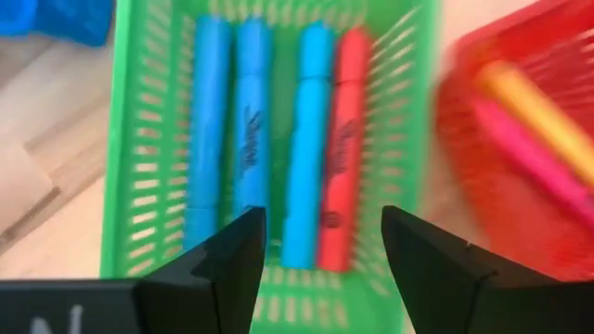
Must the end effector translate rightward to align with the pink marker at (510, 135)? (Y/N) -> Y
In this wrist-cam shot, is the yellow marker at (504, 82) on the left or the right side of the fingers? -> right
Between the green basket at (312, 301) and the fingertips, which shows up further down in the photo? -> the green basket at (312, 301)
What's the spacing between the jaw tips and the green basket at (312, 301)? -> 4.4cm
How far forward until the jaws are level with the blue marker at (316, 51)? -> 5.3cm
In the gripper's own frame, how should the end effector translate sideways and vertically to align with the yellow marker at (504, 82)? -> 8.9cm right, 4.6cm up
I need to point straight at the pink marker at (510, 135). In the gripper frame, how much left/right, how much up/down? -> 9.4cm right, 2.1cm up
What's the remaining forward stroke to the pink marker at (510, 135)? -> 4.8cm
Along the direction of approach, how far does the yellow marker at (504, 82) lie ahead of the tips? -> 5.4cm
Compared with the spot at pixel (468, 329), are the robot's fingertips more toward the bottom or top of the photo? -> top
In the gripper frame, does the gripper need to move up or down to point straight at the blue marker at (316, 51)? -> up
